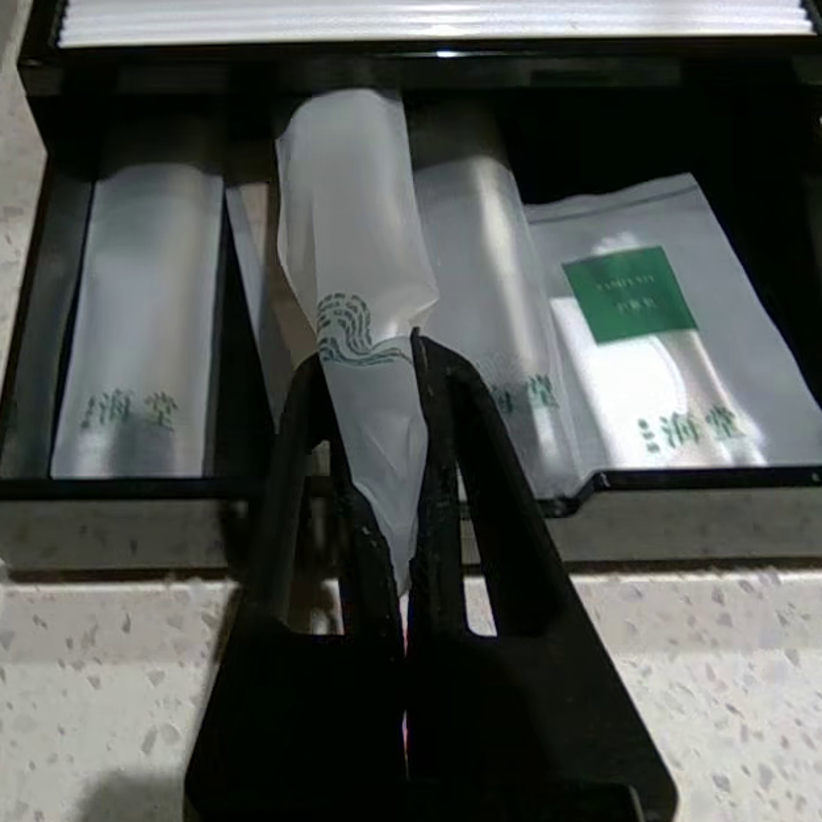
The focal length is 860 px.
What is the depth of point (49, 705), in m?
0.200
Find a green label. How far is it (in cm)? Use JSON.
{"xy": [654, 325], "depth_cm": 22.3}
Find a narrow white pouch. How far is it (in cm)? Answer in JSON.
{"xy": [355, 257], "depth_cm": 15.4}
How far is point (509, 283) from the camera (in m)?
0.224
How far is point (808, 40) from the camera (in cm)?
21.6
